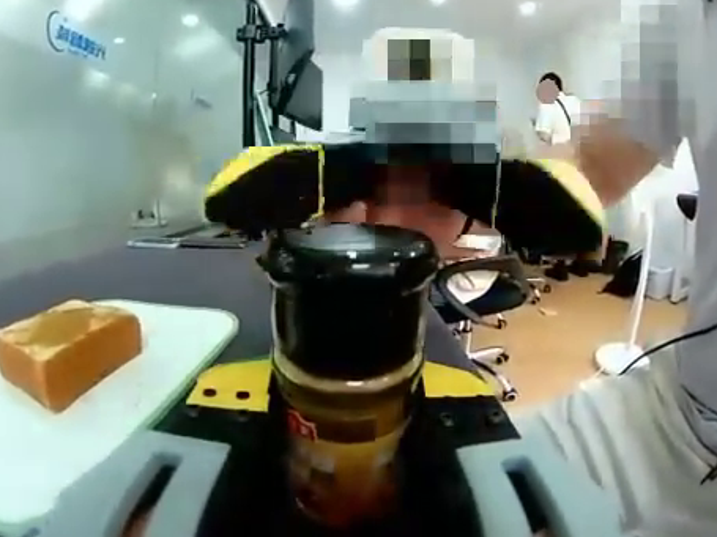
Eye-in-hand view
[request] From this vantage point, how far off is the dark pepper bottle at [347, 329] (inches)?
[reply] 2.7 inches
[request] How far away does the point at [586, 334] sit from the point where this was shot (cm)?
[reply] 156.5 centimeters
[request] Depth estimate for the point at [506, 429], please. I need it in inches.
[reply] 2.8 inches
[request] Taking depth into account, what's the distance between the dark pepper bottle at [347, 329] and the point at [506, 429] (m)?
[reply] 0.050 meters
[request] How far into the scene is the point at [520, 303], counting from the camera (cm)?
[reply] 113.5 centimeters
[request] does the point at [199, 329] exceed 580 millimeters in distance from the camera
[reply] no
